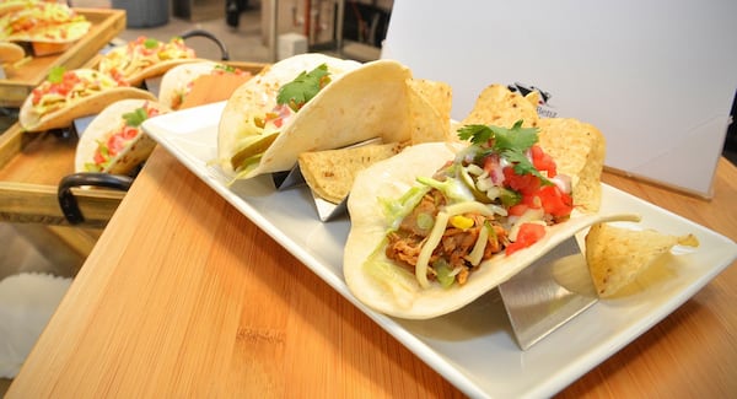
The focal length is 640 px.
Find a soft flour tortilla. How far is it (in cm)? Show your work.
Pixel: (402, 280)
Edge pixels: (348, 236), (638, 219)
Apparent size = √((638 - 348)² + (236 - 219)²) = 290 px
True size ≈ 13.4 cm
Depth = focal length · true size / apparent size = 640 · 13.4 / 290 = 29.6 cm
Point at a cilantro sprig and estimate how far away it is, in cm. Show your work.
Pixel: (506, 144)
Edge pixels: (462, 127), (550, 183)
Apparent size = √((550 - 462)² + (183 - 127)²) = 104 px
True size ≈ 5.3 cm
Depth = focal length · true size / apparent size = 640 · 5.3 / 104 = 32.6 cm
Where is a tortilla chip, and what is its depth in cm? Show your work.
Pixel: (625, 254)
Edge pixels: (588, 265), (694, 236)
Apparent size = √((694 - 588)² + (265 - 236)²) = 110 px
True size ≈ 5.1 cm
Depth = focal length · true size / apparent size = 640 · 5.1 / 110 = 29.7 cm
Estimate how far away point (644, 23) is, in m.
0.402
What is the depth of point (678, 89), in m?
0.408
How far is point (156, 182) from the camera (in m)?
0.400
